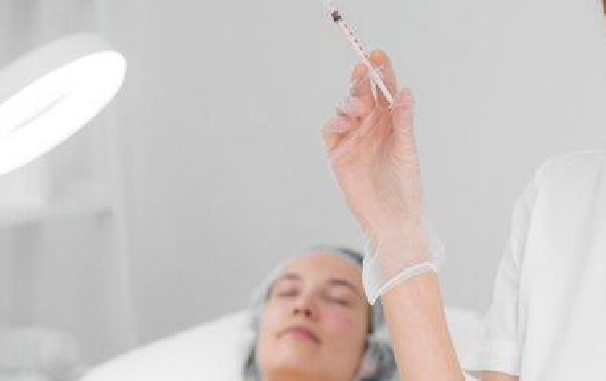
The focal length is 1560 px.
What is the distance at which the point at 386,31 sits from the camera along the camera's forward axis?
265cm

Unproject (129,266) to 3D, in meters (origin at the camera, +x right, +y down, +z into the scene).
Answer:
(-0.35, 0.15, 3.15)

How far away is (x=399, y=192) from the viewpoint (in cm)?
142

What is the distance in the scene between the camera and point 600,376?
4.48 feet

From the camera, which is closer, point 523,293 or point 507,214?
point 523,293

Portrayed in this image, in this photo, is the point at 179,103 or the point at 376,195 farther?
the point at 179,103

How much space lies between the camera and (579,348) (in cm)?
139

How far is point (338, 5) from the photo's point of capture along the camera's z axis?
273 centimetres

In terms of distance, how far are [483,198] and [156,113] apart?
793 mm

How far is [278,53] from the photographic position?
111 inches

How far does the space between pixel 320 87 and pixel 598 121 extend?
0.57 metres

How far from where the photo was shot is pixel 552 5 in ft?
7.99

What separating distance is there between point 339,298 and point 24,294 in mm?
987

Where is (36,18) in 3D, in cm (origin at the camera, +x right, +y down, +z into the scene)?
(-50, -32, 296)

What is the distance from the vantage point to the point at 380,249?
1.39 metres

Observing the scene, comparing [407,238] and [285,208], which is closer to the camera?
[407,238]

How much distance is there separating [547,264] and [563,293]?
0.12 ft

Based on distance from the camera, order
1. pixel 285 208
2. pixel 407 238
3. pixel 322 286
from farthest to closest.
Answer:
pixel 285 208 → pixel 322 286 → pixel 407 238

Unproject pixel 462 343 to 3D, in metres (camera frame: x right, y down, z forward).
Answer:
(0.23, 0.22, 2.22)

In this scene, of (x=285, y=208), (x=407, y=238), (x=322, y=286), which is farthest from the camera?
(x=285, y=208)

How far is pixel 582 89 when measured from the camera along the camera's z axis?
94.7 inches

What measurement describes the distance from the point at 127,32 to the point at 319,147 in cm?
54

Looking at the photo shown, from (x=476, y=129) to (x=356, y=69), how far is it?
1202mm
